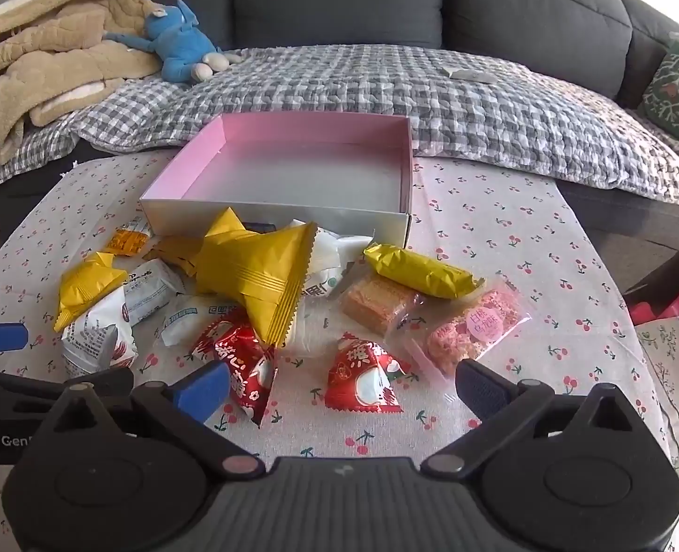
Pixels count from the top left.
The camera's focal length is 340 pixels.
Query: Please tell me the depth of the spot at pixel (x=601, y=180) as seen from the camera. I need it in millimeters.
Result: That's 380 millimeters.
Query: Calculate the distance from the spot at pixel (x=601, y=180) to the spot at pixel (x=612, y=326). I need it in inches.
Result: My estimate is 10.5 inches.
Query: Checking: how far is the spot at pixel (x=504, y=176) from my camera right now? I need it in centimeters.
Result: Roughly 40.2 centimeters.
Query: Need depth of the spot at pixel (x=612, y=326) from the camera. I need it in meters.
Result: The spot at pixel (x=612, y=326) sits about 0.237 meters away.
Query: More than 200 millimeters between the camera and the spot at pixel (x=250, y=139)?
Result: yes
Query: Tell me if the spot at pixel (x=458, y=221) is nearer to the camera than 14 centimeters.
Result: no
